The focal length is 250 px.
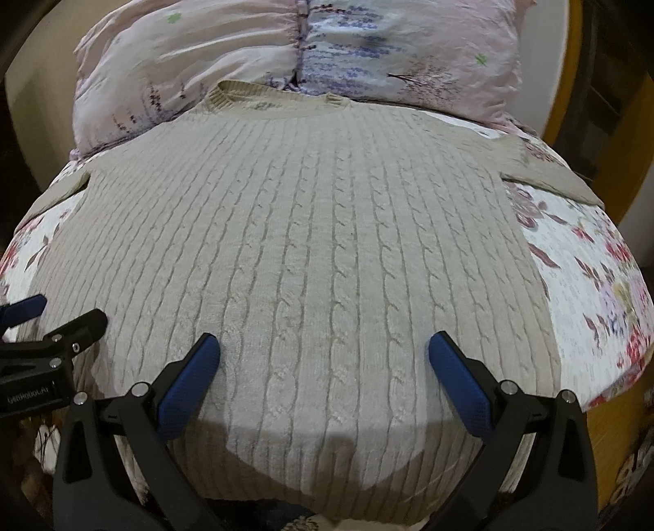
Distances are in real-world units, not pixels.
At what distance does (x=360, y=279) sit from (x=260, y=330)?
0.057 m

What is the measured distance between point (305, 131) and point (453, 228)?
0.640ft

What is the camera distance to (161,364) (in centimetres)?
9.8

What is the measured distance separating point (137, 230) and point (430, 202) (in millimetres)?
229

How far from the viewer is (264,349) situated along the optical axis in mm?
108

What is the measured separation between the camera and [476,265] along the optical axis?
138 millimetres

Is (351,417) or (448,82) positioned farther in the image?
(448,82)

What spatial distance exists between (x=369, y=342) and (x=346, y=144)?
0.199 meters

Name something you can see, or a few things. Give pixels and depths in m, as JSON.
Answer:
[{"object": "sweater", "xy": [310, 253], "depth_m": 0.142}]

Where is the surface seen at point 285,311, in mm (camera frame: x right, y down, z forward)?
(-20, 22, 120)

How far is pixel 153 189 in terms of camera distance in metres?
0.192

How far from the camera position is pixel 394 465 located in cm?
7.8

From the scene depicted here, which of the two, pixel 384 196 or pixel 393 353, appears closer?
pixel 393 353

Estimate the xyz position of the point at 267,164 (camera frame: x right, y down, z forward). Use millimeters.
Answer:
(-52, -91, 206)

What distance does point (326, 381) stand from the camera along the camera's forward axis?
0.100 meters

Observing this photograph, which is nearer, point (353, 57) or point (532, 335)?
point (532, 335)

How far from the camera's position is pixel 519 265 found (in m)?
0.139

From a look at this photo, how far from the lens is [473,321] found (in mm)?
116
